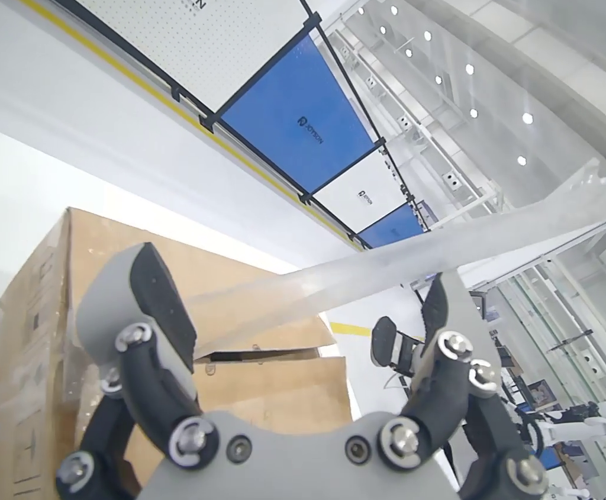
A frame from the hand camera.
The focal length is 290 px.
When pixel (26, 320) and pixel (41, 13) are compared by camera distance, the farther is pixel (41, 13).
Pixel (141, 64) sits 1.9 meters from the camera.
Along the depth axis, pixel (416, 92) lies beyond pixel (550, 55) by 2.2 meters.
